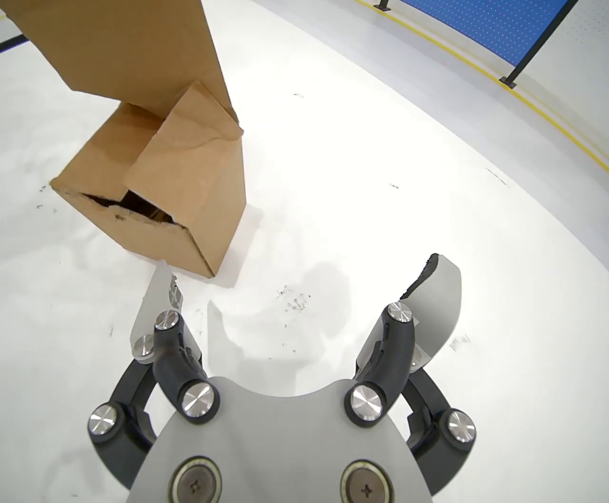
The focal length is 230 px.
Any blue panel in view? Yes
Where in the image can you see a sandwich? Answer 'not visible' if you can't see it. not visible
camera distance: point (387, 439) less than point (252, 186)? Yes
